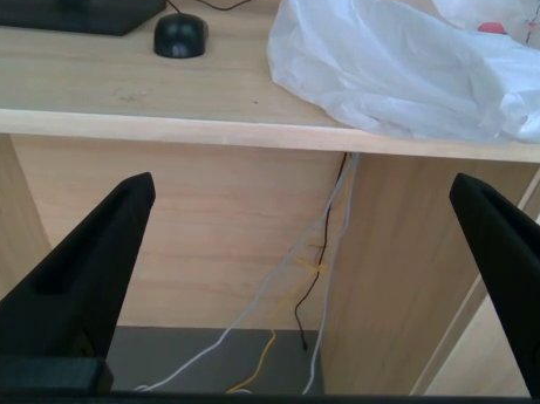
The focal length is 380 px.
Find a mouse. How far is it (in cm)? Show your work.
Position in the image: (179, 41)
Edge pixels: (155, 35), (207, 35)
Span in pixels = 207 − 155 = 52 px
True span ≈ 5.0 cm
Distance from the camera = focal length × true span ÷ span in pixels = 380 × 5.0 ÷ 52 = 36.5 cm
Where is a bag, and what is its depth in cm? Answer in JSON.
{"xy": [407, 66], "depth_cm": 23.5}
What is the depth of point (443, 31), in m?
0.209
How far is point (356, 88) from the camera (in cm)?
26.3
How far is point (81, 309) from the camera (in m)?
0.079
